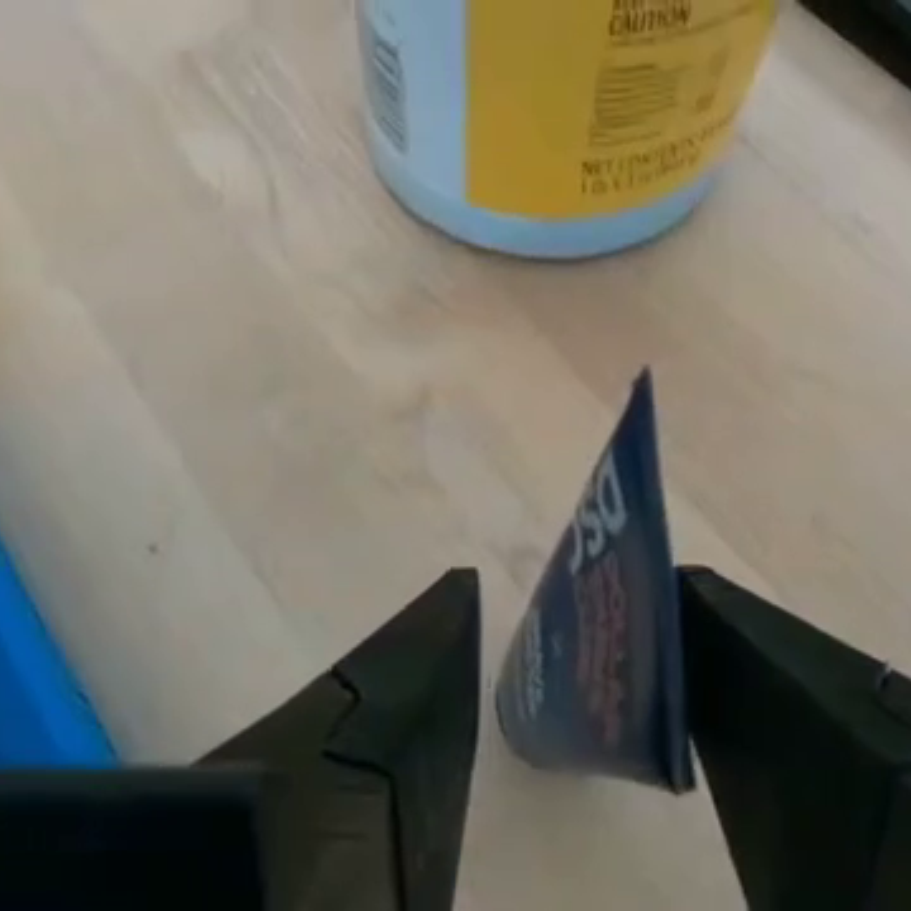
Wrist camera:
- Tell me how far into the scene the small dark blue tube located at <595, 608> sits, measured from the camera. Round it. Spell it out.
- eleven centimetres
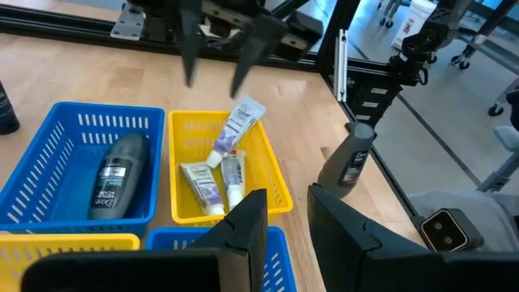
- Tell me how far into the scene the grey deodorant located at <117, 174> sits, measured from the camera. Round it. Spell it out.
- twenty-six centimetres
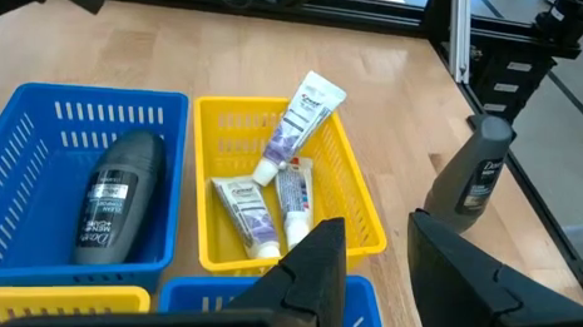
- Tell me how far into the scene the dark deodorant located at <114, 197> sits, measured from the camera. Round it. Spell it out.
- twenty-six centimetres
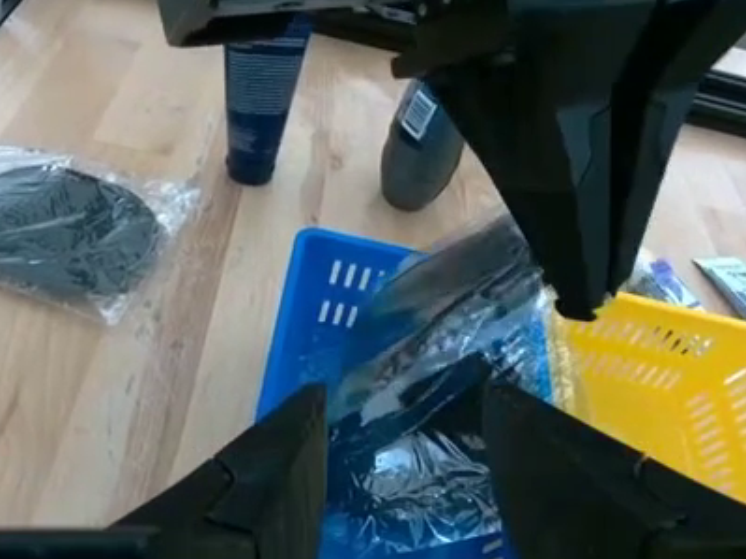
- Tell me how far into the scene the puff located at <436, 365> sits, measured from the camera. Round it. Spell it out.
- eighteen centimetres
